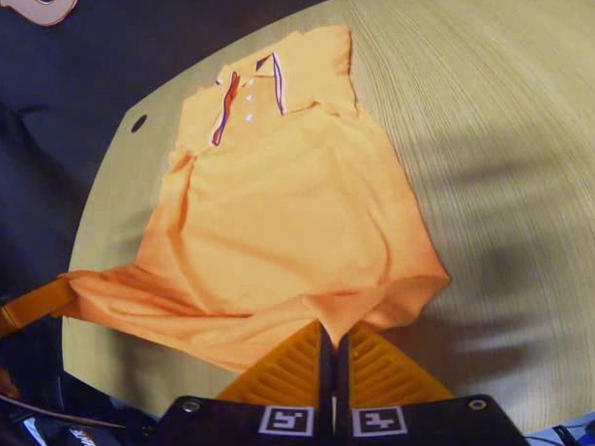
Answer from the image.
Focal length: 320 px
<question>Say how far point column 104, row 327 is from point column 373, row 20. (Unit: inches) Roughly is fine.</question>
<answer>My estimate is 24 in.</answer>
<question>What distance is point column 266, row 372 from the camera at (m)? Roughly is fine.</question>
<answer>0.10 m from the camera.</answer>
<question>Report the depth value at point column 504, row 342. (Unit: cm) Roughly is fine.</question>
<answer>14 cm from the camera.</answer>
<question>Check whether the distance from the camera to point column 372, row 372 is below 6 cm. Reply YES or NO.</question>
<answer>NO</answer>
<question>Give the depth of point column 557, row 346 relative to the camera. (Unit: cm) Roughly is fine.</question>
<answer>Approximately 12 cm.</answer>
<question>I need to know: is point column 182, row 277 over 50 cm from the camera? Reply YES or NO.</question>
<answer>NO</answer>
